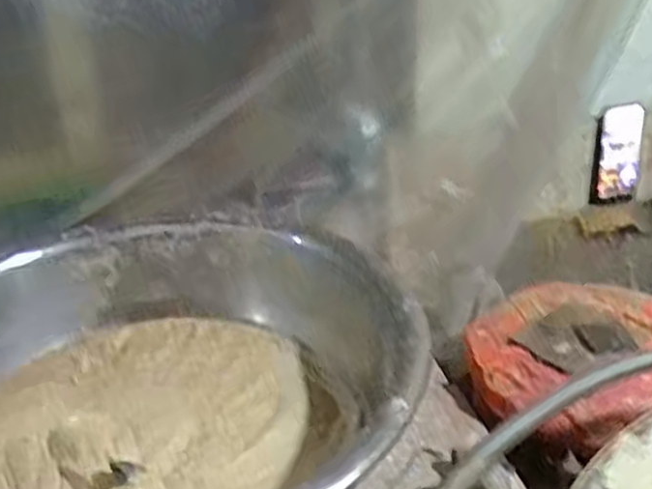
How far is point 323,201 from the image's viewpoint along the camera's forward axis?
3.841 feet

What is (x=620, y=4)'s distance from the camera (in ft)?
3.312

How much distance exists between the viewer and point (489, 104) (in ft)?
3.650

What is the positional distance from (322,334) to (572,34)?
552 mm

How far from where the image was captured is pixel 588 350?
897 millimetres

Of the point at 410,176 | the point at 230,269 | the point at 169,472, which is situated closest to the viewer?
the point at 169,472

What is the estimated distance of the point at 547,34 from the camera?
1.071 m

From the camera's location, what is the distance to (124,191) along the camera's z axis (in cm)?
103.6

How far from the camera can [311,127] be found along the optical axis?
1.116 meters

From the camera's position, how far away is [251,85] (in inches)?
40.29

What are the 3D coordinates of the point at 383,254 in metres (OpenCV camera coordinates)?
(0.089, 0.016, 1.155)

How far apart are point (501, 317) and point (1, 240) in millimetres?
755

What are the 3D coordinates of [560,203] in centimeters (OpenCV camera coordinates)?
(37.2, -6.5, 117.4)

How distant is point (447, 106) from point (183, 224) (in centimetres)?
42.7

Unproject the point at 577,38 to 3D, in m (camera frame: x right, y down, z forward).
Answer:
(0.356, -0.293, 1.047)

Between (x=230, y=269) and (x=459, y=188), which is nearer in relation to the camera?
(x=230, y=269)

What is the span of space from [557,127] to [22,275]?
2.570 ft

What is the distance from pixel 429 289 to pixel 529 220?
7.58 inches

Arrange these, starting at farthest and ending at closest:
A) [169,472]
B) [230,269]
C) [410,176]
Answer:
[410,176] > [230,269] > [169,472]

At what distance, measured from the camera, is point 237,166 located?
116.7 cm

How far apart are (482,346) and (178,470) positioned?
38.8 cm

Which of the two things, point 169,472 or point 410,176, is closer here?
point 169,472
